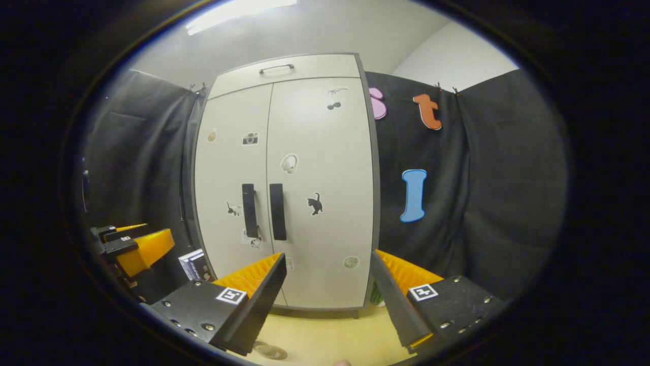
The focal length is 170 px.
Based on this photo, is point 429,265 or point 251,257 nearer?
point 251,257

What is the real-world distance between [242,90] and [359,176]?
1.447ft

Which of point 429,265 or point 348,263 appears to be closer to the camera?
point 348,263

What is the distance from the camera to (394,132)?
688 millimetres

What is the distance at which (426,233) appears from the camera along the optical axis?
719mm

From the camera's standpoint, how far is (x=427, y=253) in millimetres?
727

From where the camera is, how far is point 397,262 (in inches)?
4.43

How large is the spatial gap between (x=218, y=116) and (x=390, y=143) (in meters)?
0.707

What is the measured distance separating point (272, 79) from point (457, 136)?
0.974 meters

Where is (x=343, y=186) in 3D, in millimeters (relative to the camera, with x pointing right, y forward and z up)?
(39, 361, 1)

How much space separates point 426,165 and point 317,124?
0.631 metres

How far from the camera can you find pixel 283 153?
1.187ft

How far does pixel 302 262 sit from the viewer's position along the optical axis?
0.375 meters

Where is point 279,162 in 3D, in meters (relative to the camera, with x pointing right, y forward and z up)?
(-0.108, 0.363, 0.065)

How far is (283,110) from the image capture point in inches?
13.97

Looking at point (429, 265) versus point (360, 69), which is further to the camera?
point (429, 265)

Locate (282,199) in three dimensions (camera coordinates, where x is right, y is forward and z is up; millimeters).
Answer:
(-91, 334, -30)

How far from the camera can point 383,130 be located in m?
0.690

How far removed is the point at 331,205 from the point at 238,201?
0.774ft

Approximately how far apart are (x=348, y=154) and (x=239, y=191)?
0.285m

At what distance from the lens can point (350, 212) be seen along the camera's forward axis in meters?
0.363
